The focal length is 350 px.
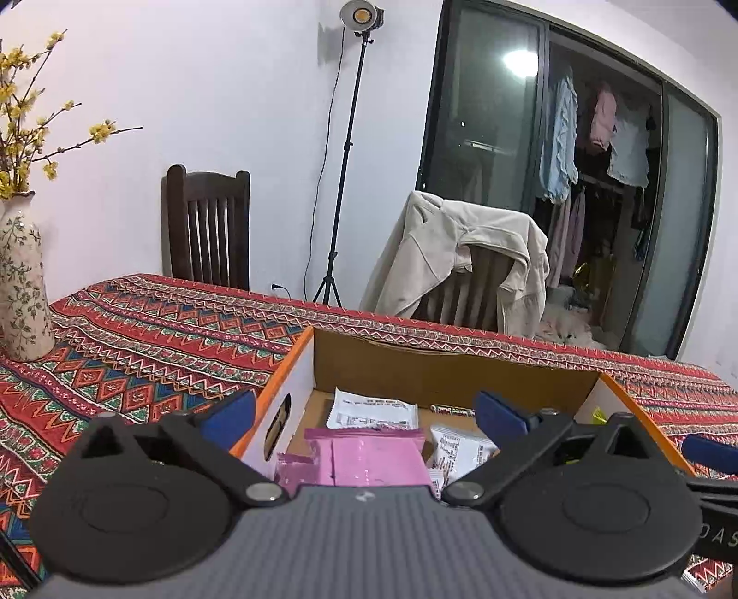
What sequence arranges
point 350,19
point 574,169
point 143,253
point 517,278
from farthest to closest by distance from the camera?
point 574,169, point 350,19, point 517,278, point 143,253

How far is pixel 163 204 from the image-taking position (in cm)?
66.1

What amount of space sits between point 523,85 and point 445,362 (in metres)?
2.054

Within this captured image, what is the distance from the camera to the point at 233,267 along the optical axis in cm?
101.2

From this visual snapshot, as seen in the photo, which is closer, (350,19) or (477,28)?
(350,19)

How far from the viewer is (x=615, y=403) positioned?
27.5 cm

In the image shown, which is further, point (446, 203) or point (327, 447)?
point (446, 203)

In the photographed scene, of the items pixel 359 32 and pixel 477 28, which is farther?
pixel 477 28

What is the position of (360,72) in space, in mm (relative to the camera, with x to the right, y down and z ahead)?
(-26, -1181, 1449)

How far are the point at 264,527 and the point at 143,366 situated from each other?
1.169 ft

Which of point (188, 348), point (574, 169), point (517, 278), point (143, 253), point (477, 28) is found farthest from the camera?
point (574, 169)

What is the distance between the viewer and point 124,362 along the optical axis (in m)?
0.316

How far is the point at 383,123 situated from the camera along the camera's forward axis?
158.6 centimetres

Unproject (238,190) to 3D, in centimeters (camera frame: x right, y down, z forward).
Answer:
(-39.3, -35.7, 97.5)

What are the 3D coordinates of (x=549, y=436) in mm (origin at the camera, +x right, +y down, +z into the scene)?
(49, 35, 78)

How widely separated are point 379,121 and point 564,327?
2555 millimetres

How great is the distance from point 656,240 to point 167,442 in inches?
104.24

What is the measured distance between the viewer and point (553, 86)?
1.935 meters

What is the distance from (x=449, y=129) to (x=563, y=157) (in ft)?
3.388

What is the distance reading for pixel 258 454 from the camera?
0.191 metres

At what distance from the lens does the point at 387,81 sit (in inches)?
59.39

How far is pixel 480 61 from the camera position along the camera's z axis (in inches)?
61.45

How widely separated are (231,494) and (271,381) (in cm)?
17.1
